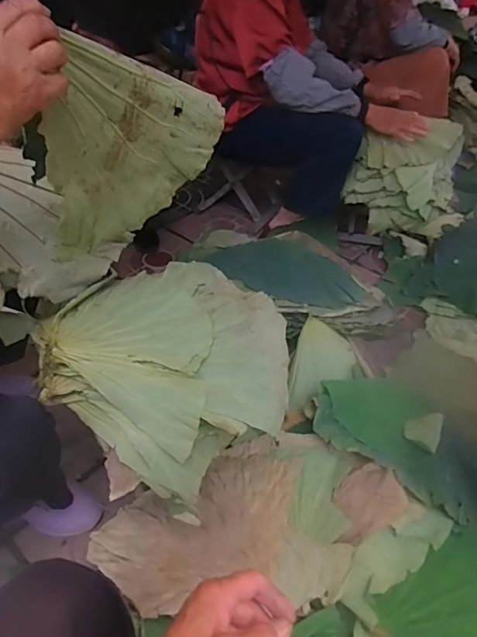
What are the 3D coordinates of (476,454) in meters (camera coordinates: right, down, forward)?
(0.466, 0.266, 0.886)

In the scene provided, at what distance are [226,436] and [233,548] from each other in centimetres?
19.4

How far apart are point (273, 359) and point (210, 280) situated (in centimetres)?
22.1

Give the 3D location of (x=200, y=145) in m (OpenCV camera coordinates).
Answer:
(-0.060, -0.270, 0.707)

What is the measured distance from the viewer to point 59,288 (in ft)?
2.672

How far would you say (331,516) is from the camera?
0.785 m

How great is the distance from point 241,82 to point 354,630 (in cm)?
128.3

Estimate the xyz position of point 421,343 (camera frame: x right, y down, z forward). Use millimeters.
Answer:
(468, 64, 1157)

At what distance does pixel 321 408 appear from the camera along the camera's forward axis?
0.885 m

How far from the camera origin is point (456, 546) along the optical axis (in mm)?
738

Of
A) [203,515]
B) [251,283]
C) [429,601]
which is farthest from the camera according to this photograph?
[251,283]

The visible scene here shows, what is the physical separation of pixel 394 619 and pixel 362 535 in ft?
0.404

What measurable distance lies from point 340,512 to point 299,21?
4.276 feet

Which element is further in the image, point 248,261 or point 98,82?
point 248,261

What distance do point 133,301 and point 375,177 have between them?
2.687ft

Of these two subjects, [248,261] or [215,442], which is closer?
[215,442]

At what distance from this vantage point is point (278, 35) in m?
1.160

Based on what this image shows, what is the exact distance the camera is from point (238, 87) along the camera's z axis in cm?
128.3

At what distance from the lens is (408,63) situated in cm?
177.4

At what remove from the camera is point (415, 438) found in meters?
0.876

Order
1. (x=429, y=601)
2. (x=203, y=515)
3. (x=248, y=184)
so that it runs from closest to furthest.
(x=429, y=601)
(x=203, y=515)
(x=248, y=184)

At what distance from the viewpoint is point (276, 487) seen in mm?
832

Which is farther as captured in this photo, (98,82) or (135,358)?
(135,358)
